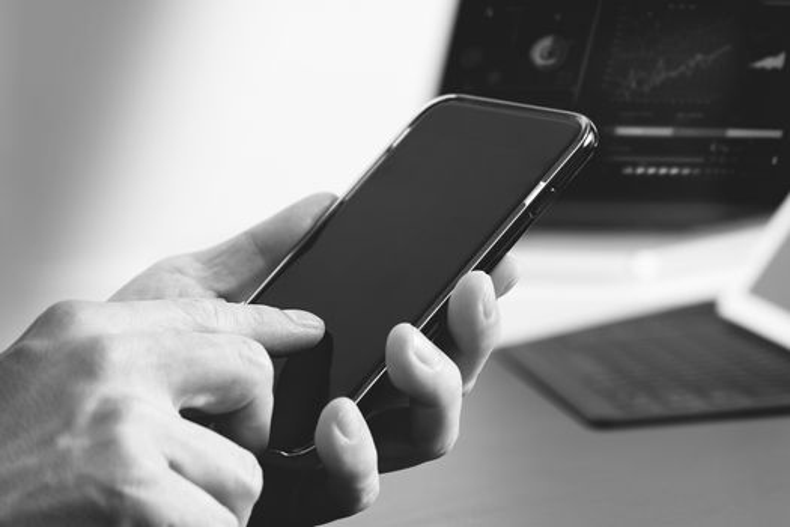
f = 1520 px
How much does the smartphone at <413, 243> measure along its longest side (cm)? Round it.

13

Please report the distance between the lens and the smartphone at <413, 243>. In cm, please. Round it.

46

